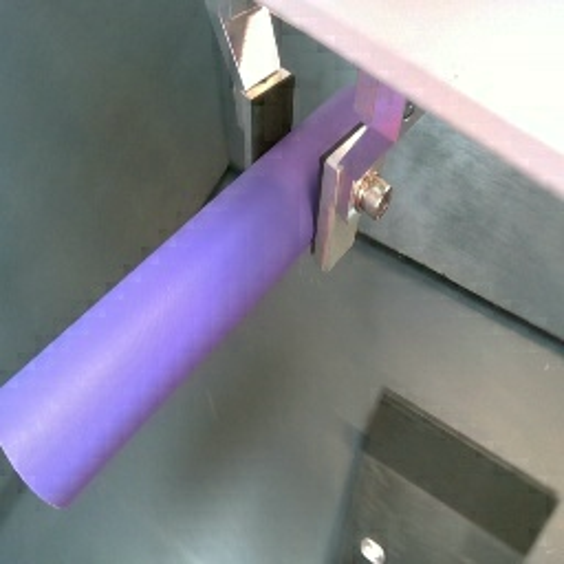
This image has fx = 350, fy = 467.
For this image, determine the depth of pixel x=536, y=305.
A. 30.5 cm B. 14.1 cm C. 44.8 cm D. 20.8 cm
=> A
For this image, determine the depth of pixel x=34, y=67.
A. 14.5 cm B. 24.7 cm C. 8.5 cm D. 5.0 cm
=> B
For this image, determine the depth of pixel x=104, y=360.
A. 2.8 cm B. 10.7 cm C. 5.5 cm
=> B
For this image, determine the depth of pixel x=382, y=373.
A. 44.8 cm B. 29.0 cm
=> B
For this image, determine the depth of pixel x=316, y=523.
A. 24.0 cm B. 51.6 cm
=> A
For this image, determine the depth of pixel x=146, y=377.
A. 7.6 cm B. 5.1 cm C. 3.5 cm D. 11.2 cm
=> D
